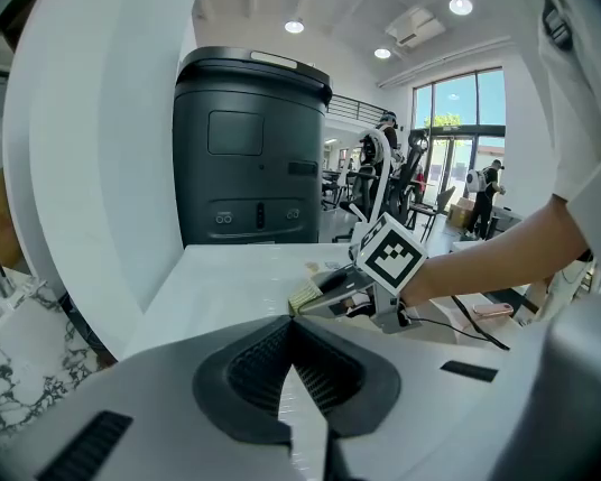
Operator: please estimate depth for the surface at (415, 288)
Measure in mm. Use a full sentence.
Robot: Along the camera's viewing axis, the surface at (415, 288) is 195 mm out.
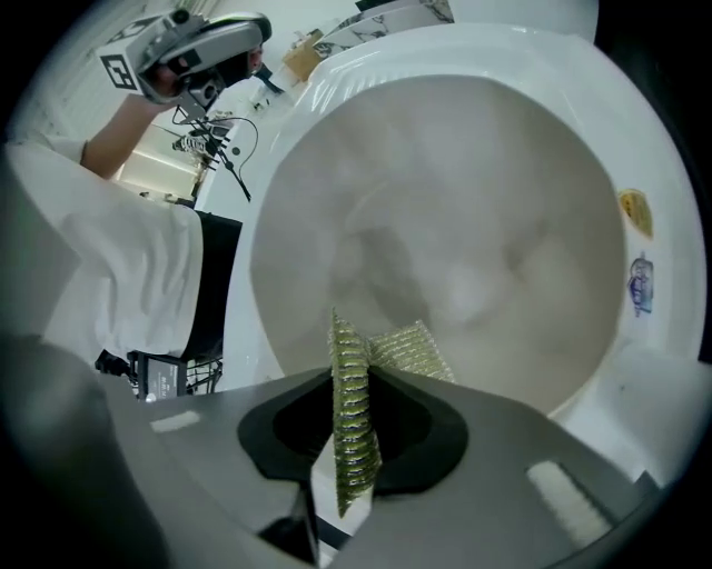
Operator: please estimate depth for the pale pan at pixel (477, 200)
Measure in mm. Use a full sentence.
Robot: Along the camera's viewing axis, the pale pan at pixel (477, 200) is 138 mm out.
